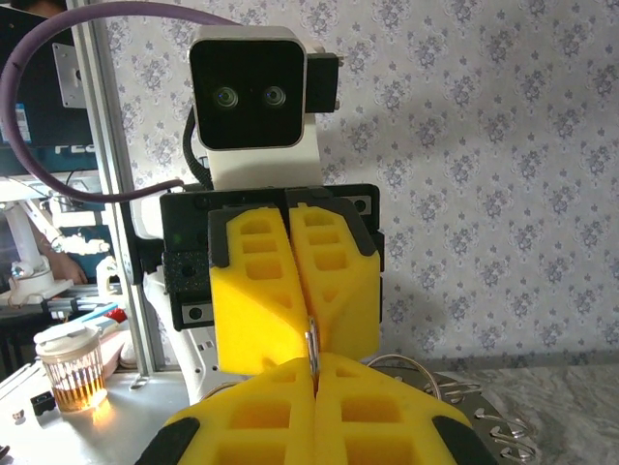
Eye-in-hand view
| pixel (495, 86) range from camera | 62 cm. |
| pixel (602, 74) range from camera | 61 cm. |
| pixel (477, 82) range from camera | 62 cm. |
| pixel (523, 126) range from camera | 64 cm. |
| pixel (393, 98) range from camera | 63 cm. |
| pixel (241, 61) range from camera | 13 cm. |
